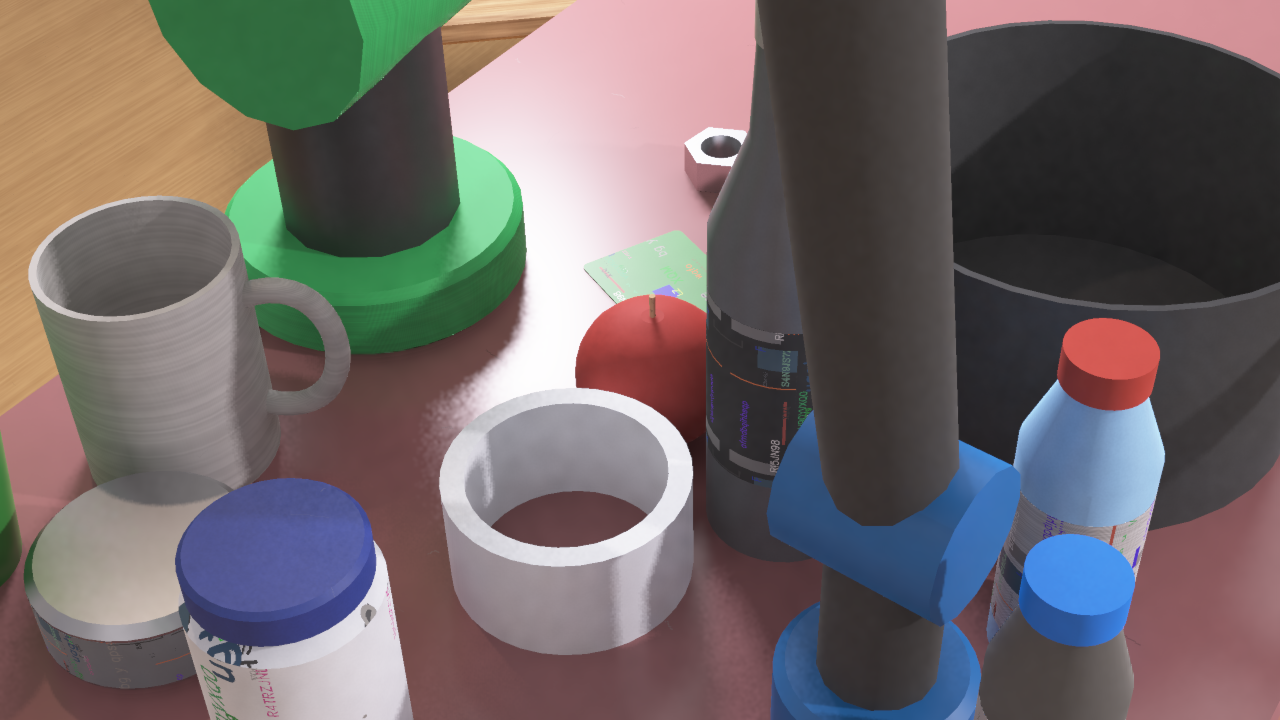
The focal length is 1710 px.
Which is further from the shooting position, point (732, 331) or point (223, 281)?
point (223, 281)

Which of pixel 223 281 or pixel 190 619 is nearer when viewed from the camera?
pixel 190 619

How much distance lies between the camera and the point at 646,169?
2.843ft

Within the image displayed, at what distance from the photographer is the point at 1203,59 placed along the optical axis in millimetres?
728

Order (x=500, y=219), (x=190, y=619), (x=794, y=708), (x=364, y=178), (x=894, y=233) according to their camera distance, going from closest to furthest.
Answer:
(x=894, y=233) < (x=190, y=619) < (x=794, y=708) < (x=364, y=178) < (x=500, y=219)

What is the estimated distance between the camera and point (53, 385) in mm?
751

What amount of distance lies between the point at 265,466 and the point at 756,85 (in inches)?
11.02

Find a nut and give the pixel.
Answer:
[712,157]

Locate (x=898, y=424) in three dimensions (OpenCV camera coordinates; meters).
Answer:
(0.070, 0.018, 0.465)

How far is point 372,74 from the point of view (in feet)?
2.194

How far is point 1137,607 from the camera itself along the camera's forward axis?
641 millimetres

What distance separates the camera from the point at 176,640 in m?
0.606

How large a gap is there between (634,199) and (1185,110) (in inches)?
10.33

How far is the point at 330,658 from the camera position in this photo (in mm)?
507

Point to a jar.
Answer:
(290,607)

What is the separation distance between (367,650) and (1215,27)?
0.658m

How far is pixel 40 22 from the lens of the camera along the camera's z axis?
258.4 cm

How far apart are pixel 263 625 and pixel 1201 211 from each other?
0.473 meters

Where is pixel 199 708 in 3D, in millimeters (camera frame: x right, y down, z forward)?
(-158, 125, 615)
